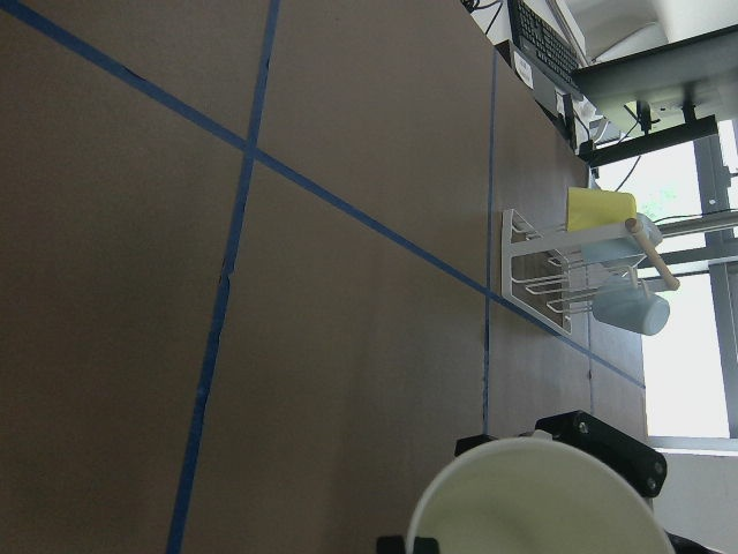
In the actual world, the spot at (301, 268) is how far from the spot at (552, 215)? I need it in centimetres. Roughly 62.8 centimetres
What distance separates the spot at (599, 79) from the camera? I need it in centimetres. Roughly 102.8 centimetres
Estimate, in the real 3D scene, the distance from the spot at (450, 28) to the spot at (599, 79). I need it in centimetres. Roughly 46.1 centimetres
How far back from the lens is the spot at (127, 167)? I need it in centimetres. Roughly 33.4 centimetres
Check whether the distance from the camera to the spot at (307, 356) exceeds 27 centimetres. Yes
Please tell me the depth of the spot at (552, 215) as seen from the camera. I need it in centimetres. Roughly 93.3 centimetres
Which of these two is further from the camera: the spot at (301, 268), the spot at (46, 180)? The spot at (301, 268)
